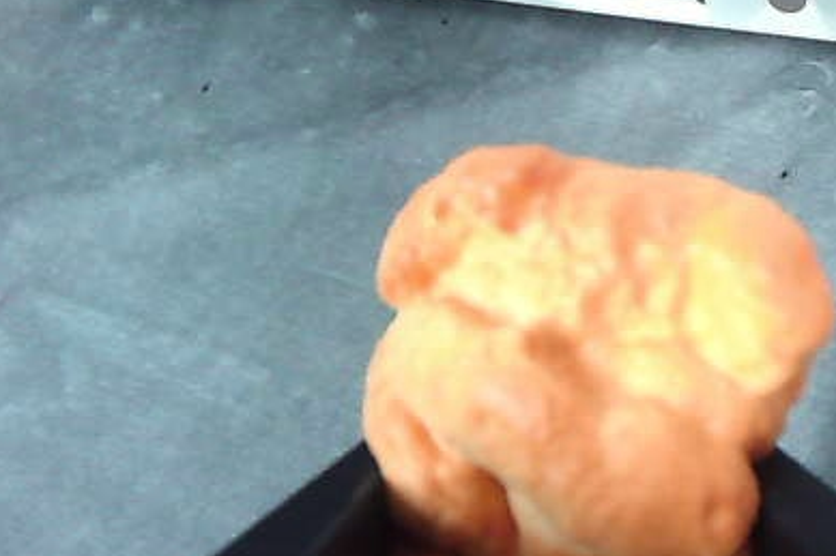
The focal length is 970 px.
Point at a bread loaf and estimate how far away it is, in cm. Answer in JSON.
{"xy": [596, 359], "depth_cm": 9.7}
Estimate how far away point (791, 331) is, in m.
0.101
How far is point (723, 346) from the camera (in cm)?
10.0
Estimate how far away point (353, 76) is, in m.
0.364
